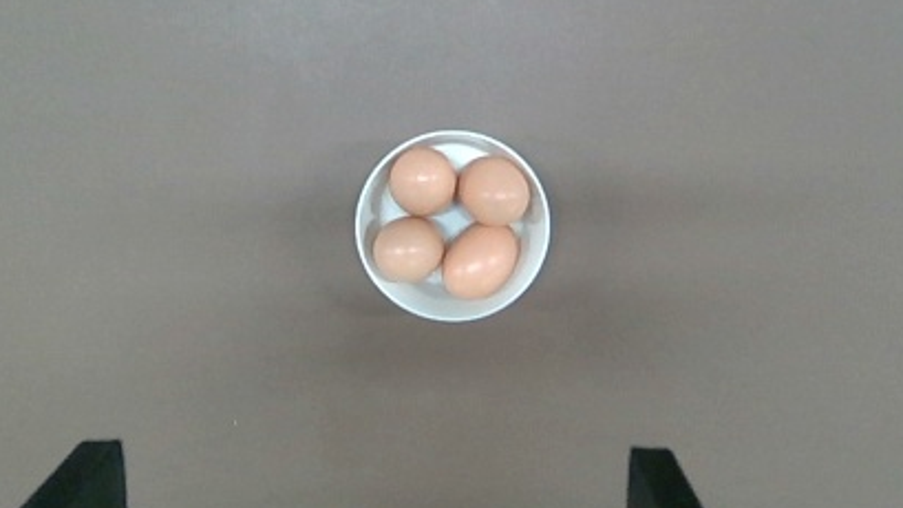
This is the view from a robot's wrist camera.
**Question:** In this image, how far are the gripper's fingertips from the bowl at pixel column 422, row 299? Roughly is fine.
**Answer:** approximately 15 in

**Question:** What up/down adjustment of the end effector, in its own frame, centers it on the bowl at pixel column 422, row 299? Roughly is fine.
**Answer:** 3 in down

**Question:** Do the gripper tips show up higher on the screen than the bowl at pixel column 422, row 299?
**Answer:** no

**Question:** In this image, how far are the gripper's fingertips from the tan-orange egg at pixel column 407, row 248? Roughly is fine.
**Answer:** approximately 14 in

